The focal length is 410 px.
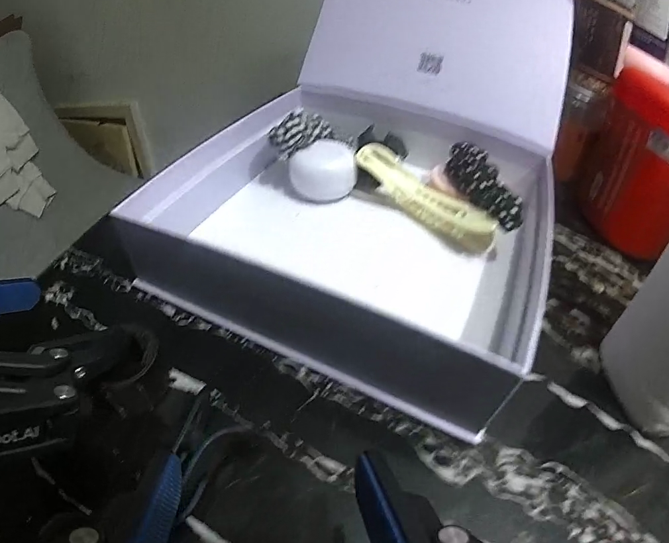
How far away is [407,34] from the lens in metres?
0.310

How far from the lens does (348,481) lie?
0.531 ft

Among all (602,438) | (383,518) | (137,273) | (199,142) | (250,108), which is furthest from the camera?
(199,142)

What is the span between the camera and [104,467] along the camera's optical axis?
155 millimetres

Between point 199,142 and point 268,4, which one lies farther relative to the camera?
point 199,142

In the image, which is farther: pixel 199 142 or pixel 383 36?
pixel 199 142

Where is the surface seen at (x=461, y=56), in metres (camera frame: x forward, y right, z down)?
(0.298, 0.111, -0.183)

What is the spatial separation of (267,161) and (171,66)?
1.704 feet

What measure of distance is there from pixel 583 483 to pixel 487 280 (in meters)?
0.138

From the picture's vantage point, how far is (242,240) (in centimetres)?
26.9

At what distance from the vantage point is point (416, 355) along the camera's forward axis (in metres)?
0.162

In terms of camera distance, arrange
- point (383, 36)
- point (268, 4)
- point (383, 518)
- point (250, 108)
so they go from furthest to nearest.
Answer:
point (250, 108), point (268, 4), point (383, 36), point (383, 518)

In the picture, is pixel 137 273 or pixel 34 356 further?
pixel 137 273

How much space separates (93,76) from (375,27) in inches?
30.19

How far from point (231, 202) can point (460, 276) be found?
0.568 feet

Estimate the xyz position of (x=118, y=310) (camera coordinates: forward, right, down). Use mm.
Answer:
(226, -132, 21)

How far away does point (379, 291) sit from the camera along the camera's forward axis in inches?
9.50

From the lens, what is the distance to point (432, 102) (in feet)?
1.014

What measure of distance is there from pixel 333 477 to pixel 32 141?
90.0cm

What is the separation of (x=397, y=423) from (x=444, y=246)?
0.134 m

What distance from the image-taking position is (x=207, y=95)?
0.691m

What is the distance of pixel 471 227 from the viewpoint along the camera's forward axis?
9.88 inches

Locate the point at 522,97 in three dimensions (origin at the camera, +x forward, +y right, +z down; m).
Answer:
(0.285, 0.155, -0.145)
